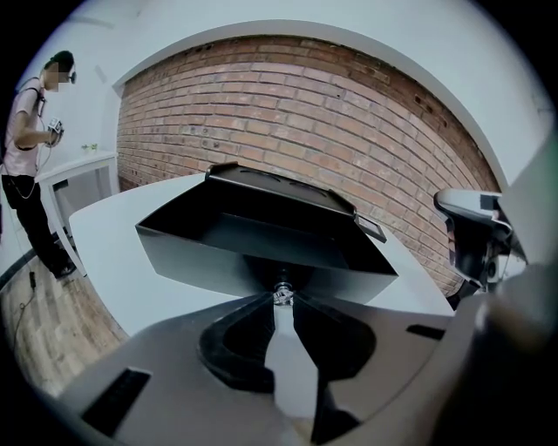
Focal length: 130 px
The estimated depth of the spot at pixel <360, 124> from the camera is 39.9 cm.
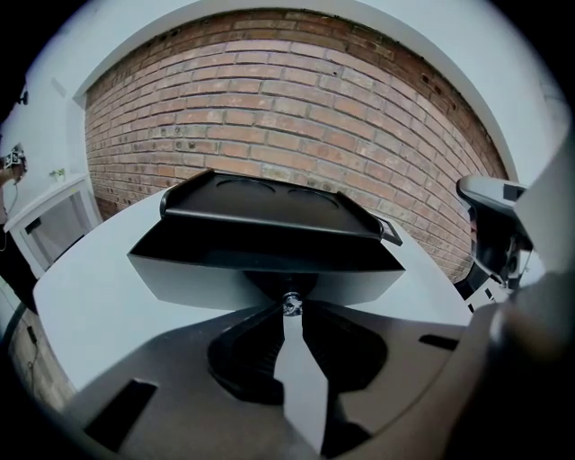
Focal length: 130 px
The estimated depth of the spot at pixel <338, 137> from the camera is 38.8 cm.
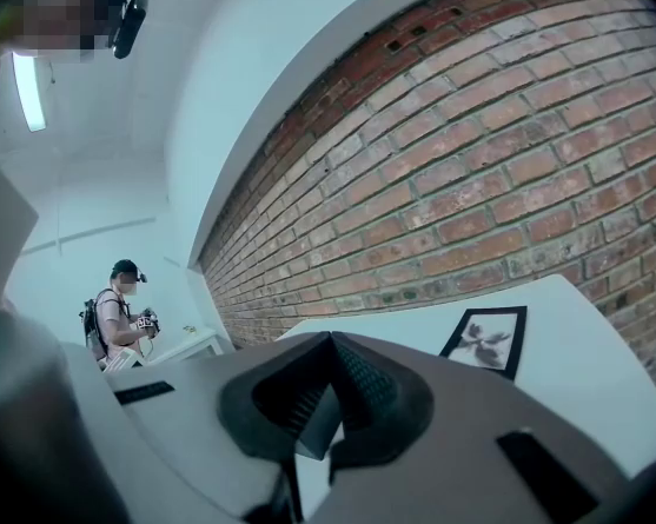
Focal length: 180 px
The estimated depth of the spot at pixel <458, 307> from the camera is 32.1 cm.
